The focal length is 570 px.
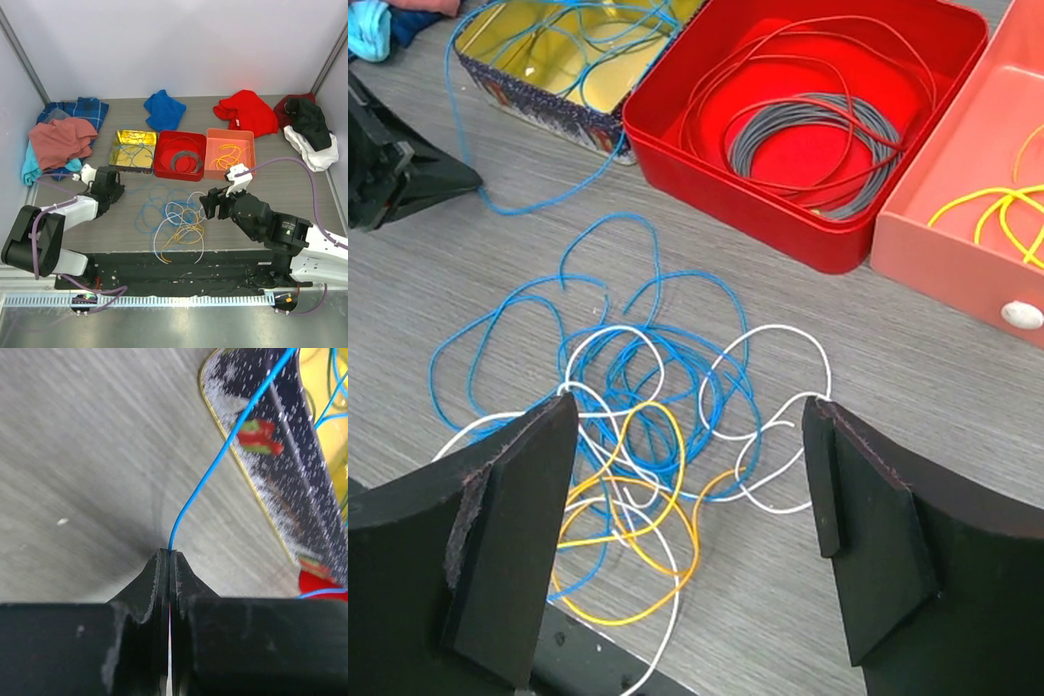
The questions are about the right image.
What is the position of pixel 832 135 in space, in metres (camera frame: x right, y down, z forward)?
(0.099, -0.154, 0.409)

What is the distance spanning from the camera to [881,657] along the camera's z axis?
9.3cm

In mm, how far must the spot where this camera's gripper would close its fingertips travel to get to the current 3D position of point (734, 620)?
210

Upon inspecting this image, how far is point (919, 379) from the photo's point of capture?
13.34 inches

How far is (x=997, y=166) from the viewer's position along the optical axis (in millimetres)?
377

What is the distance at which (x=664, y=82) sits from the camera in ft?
1.328

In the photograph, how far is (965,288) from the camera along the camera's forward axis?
328 mm

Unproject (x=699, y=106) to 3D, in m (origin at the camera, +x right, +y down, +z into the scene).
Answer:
(0.003, -0.185, 0.434)

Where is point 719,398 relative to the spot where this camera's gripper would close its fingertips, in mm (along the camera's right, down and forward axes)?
(16, 13, 206)

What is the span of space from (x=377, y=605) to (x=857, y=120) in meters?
0.409

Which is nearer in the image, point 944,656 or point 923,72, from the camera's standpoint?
point 944,656

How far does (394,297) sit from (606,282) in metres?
0.169

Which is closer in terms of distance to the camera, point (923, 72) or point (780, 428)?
point (780, 428)

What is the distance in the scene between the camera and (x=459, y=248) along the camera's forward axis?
436 millimetres

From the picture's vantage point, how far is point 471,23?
1.449ft

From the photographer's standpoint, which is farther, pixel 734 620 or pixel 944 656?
pixel 734 620

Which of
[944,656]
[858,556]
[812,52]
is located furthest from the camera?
[812,52]

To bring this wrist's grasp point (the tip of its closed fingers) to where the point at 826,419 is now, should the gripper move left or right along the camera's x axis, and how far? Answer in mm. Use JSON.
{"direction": "right", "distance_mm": 32}

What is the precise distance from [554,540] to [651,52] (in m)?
0.444

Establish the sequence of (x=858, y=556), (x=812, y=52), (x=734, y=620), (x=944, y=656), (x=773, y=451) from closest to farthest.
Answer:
(x=944, y=656) < (x=858, y=556) < (x=734, y=620) < (x=773, y=451) < (x=812, y=52)

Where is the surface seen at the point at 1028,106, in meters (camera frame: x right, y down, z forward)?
(0.231, -0.168, 0.388)

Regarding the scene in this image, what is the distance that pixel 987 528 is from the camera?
2.57 inches

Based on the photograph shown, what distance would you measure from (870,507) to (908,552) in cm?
1.8

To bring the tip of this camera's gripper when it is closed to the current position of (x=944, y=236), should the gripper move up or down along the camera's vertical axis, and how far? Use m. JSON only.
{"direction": "up", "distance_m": 0.077}

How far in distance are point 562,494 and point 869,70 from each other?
411mm

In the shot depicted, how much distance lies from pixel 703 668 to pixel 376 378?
298 millimetres

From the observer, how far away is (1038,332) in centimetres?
32.2
